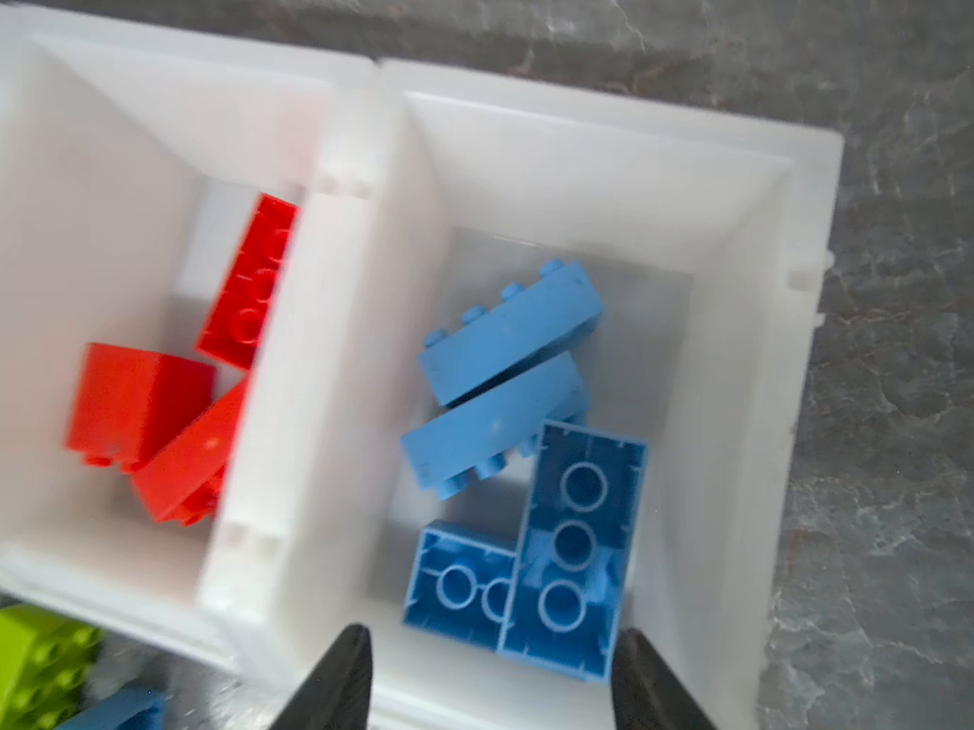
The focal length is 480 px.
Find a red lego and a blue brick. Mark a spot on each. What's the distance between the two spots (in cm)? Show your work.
Red lego: at (145, 392), depth ≈ 17.5 cm
Blue brick: at (590, 466), depth ≈ 14.0 cm
Gap across the image ≈ 15.7 cm
Depth gap = 17.5 - 14.0 = 3.5 cm
Distance = √(gap across the image² + depth gap²) = √(15.7² + 3.5²) = 16.1 cm
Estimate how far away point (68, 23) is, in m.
0.144
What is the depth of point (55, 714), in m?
0.189
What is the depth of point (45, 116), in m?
0.152
